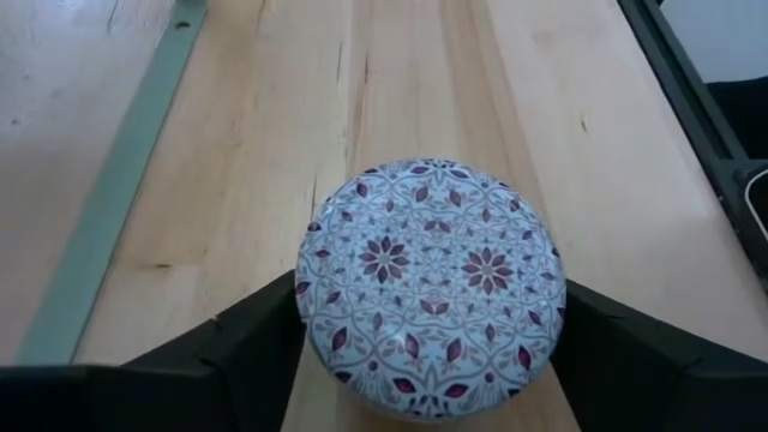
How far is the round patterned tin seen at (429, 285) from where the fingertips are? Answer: 30 millimetres
